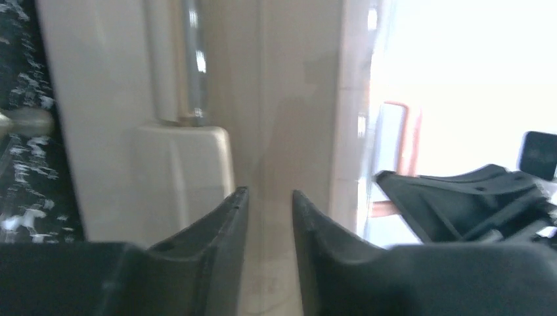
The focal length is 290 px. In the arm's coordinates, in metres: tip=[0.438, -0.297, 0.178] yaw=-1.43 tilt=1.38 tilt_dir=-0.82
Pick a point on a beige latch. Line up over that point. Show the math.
Beige latch: pixel (187, 164)
Where the gripper would land: (30, 172)
Gap right in the image ≈ 0.017 m
Gap up in the image ≈ 0.008 m
Image right, in the arm's axes = (cos(yaw), sin(yaw)) = (cos(-1.43), sin(-1.43)) = (0.140, -0.990)
Image up, in the arm's axes = (-sin(yaw), cos(yaw)) = (0.990, 0.140)
Move = gap right * image right + gap up * image up = 0.017 * (0.140, -0.990) + 0.008 * (0.990, 0.140) = (0.010, -0.016) m
Goal = tip + move = (0.438, -0.297) + (0.010, -0.016) = (0.448, -0.313) m
Length of the move = sqrt(0.010^2 + (-0.016)^2) = 0.019 m
Lined up to begin with (within 0.02 m)? 0.019 < 0.02, so yes
